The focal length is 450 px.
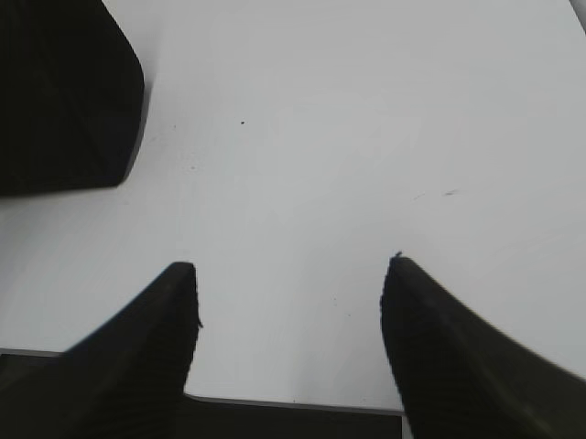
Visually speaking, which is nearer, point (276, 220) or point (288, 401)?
point (288, 401)

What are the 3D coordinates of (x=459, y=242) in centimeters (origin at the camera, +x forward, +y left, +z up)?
(34.8, -12.6, -3.1)

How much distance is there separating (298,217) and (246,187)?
5.8 centimetres

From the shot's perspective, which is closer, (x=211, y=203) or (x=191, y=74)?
(x=211, y=203)

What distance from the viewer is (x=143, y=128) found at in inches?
18.05

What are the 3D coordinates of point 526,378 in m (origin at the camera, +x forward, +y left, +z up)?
(0.069, -0.035, -0.027)

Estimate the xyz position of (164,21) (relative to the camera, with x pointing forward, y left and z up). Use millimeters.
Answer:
(561, 162, 225)

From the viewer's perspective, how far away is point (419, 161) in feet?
1.30

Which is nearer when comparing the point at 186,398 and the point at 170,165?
the point at 186,398

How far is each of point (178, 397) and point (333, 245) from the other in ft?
0.86

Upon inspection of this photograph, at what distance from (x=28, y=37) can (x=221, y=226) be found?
19.5 cm

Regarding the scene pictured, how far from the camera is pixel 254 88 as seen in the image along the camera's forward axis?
474mm

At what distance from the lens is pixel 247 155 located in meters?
0.42

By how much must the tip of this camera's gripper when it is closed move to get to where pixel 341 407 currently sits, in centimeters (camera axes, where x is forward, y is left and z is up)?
(17.4, -3.1, -10.8)

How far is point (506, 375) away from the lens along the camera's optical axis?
0.07 m

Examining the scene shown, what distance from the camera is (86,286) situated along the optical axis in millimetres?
363

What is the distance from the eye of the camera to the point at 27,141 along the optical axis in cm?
37.5

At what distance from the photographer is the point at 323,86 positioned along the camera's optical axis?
464 millimetres

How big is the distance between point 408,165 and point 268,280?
0.16 metres

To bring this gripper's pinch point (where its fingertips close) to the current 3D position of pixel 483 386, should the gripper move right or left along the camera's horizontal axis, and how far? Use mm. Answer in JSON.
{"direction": "right", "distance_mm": 29}

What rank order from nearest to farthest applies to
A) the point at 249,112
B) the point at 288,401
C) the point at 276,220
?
the point at 288,401 → the point at 276,220 → the point at 249,112

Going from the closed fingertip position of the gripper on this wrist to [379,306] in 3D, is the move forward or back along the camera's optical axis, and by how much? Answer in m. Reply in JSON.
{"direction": "forward", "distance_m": 0.206}

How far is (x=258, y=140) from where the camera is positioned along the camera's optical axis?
432mm

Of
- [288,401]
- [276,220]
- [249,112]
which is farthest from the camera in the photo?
[249,112]

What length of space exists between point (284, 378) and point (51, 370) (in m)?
0.26

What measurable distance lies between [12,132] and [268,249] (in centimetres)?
22.8

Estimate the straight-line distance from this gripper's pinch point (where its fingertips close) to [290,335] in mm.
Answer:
214
